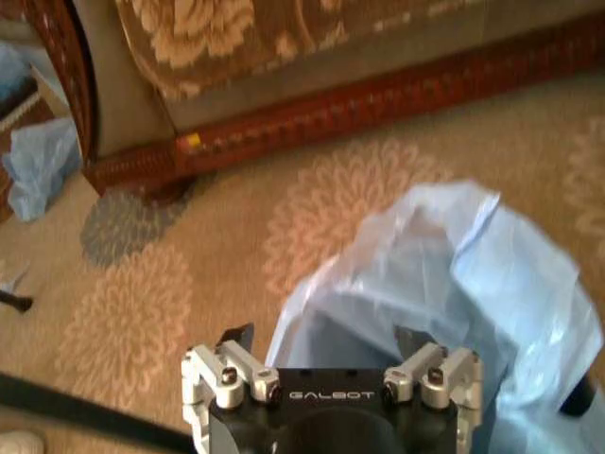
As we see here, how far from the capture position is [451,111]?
770 mm

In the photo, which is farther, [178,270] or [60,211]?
[60,211]

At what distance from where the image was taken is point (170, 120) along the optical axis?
698 millimetres

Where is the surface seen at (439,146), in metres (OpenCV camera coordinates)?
(0.316, -0.153, 0.725)

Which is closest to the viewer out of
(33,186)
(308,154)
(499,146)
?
(499,146)

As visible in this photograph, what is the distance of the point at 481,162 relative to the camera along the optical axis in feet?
2.205

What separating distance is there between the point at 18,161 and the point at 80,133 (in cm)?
48.8

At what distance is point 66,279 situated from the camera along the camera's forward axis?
0.809 meters

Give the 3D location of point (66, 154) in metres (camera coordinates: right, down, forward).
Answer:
(-0.807, -0.197, 1.029)

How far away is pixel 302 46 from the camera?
51.8 cm

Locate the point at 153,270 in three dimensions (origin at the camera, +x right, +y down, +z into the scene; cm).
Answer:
(-37.3, 6.9, 75.1)

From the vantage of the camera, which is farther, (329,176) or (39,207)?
(39,207)

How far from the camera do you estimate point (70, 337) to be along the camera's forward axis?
0.704m

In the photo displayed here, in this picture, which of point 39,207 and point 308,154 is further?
point 39,207

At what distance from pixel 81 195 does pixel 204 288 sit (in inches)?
24.83

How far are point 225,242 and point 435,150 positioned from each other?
524 mm

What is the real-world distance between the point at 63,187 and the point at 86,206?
0.174 meters

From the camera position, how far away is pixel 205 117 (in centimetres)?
69.5

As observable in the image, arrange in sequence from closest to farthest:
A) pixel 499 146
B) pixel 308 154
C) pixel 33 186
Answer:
pixel 499 146
pixel 308 154
pixel 33 186

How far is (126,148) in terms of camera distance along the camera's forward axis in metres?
0.729

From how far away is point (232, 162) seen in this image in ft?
2.470

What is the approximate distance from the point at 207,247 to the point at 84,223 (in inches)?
18.36

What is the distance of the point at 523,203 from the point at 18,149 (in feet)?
4.584
